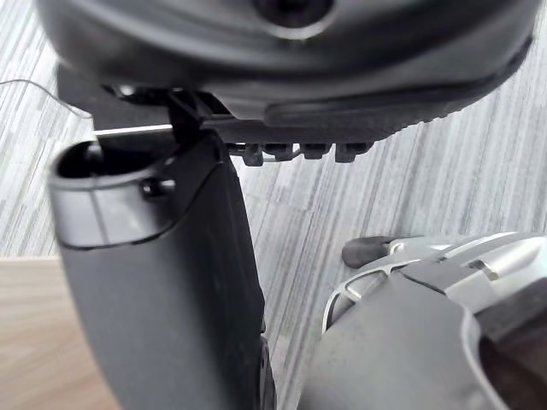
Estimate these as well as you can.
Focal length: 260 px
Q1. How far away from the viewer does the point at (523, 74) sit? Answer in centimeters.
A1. 53.0

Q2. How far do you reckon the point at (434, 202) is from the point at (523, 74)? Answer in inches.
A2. 12.6

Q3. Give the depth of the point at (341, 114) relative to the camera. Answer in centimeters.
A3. 6.3

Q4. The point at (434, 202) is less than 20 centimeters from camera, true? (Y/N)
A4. N

